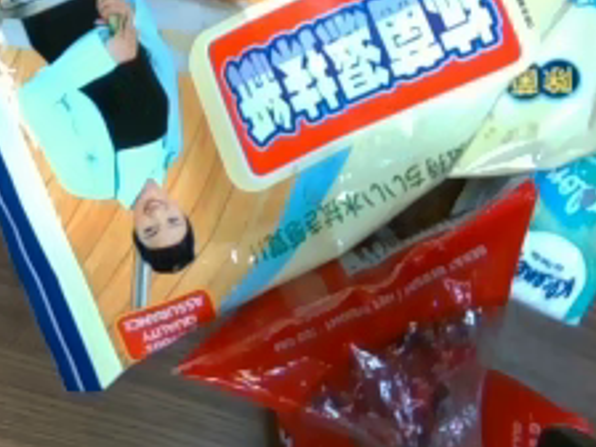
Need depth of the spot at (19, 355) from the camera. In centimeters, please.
Approximately 28.0 centimeters.

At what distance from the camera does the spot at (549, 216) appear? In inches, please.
Approximately 12.0 inches.

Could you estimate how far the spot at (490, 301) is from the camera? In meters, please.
Approximately 0.257 meters.

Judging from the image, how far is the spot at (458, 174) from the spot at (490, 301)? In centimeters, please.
Approximately 4.1 centimeters.

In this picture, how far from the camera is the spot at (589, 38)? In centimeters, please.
Approximately 26.8 centimeters.

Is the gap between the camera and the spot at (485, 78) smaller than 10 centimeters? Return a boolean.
False

